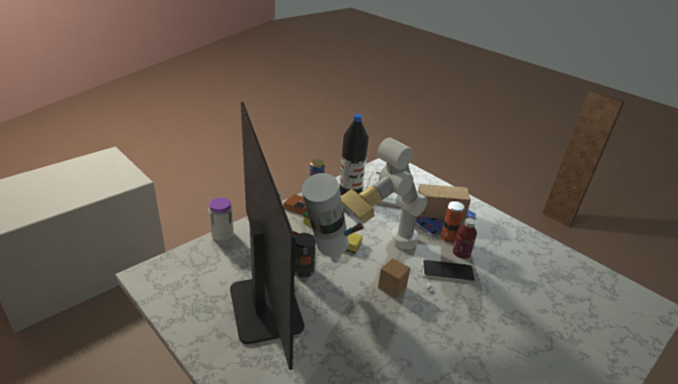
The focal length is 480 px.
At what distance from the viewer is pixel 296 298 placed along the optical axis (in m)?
1.330

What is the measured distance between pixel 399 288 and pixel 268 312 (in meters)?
0.368

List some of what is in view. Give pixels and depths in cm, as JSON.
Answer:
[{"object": "can", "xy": [305, 254], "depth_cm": 134.5}, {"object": "bottle", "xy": [465, 239], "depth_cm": 147.7}]

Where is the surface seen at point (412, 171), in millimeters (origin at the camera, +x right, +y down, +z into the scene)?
(300, -85, 1950)

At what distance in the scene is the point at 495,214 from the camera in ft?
5.685

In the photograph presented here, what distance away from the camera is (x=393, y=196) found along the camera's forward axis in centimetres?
176.4

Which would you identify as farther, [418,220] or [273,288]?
[418,220]

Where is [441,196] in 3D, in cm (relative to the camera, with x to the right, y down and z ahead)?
(34.6, 1.3, 162.7)

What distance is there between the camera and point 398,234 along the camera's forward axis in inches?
60.66

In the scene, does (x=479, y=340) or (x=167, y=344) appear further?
(x=479, y=340)

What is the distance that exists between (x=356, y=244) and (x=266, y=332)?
0.418 m

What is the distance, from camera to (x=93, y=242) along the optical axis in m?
2.110

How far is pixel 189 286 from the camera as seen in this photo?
1.339 metres

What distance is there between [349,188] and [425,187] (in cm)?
26.8

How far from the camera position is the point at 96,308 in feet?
7.185

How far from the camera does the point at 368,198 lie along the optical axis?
1.258 m

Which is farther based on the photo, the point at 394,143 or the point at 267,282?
the point at 394,143

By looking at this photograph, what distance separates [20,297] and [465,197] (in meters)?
1.846
